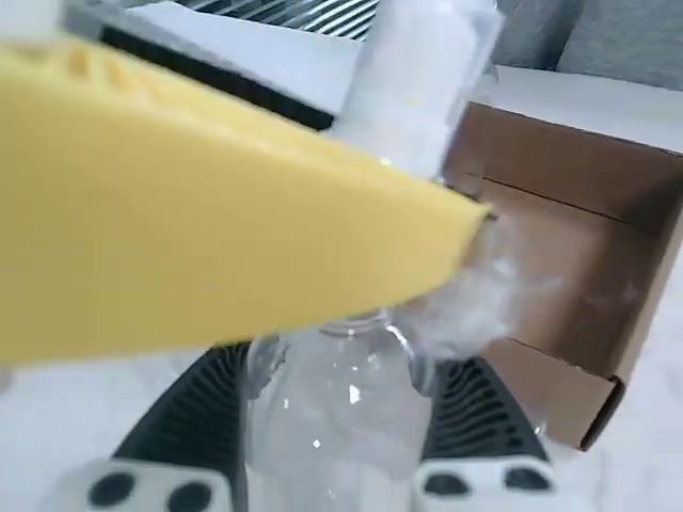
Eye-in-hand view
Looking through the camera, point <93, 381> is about 0.245 m away.
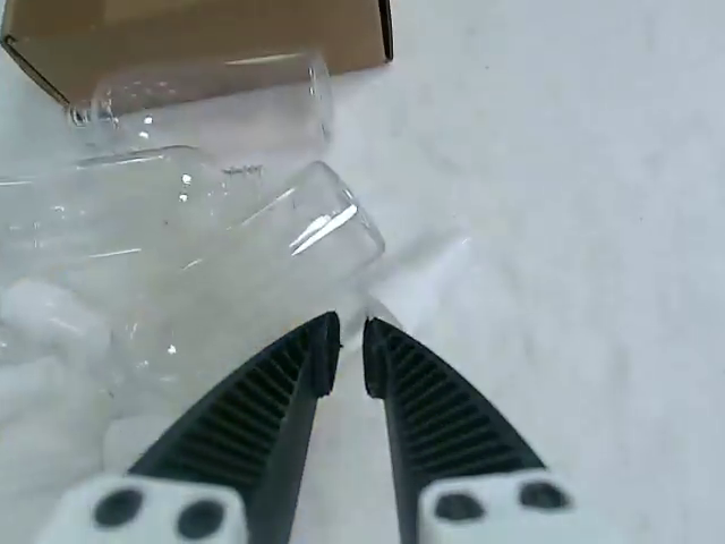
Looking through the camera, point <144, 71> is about 0.233 m away.
